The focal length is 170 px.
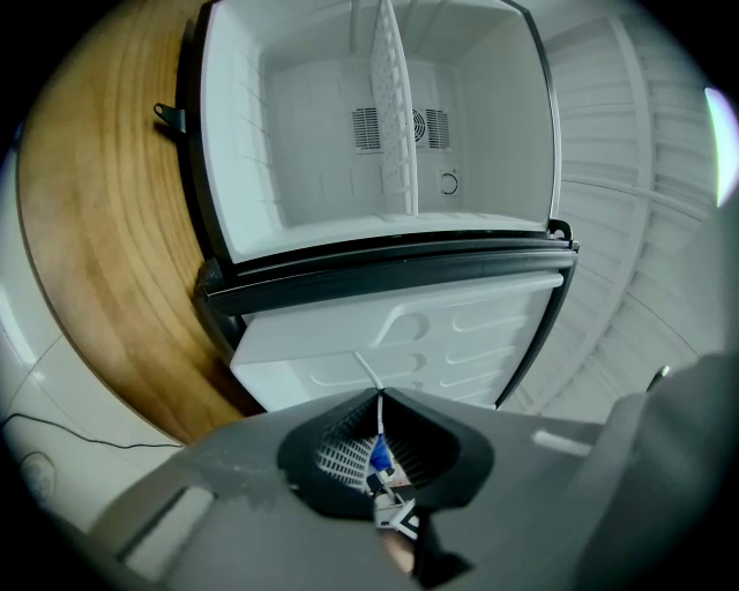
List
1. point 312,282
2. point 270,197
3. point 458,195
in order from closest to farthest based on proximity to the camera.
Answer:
point 312,282 < point 270,197 < point 458,195

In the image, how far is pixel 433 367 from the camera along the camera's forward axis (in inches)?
8.13

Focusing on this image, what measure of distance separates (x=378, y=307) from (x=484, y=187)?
0.35 m

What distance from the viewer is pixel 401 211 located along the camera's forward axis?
0.779 feet

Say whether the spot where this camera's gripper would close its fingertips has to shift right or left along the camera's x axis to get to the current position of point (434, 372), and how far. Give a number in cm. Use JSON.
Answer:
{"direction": "right", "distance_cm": 6.7}

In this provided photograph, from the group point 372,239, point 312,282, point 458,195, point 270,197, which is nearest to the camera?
point 312,282

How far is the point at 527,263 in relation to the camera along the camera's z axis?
0.15 meters

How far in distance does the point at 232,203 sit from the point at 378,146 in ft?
0.96

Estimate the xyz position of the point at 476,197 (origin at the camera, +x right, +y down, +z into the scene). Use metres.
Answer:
(0.214, -0.221, 0.314)

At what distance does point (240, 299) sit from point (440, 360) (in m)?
0.23

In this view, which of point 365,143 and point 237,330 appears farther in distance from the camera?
point 365,143

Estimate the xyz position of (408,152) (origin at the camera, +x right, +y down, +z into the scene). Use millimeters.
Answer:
(37, -174, 167)

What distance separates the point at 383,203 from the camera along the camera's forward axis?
0.34 m

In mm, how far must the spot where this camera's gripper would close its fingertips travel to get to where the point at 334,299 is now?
83

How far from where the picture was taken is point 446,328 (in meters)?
0.18

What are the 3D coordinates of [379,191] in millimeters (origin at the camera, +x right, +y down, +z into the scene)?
(6, -229, 328)

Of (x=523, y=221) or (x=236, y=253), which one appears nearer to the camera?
(x=236, y=253)

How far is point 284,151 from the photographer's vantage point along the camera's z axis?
0.26 meters

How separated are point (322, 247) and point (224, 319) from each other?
0.12 meters

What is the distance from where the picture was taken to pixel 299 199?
12.31 inches

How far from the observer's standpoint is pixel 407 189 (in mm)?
199

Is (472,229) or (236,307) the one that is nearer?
(236,307)

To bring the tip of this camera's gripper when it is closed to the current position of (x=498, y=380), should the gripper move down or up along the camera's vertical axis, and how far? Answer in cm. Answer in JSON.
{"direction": "down", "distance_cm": 8.5}

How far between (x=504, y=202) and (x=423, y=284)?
26.2 centimetres

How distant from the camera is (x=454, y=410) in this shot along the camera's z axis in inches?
2.61

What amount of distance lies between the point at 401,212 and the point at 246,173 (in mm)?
223

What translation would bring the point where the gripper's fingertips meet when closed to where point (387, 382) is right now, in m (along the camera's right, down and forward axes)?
(0.006, 0.051, 0.099)
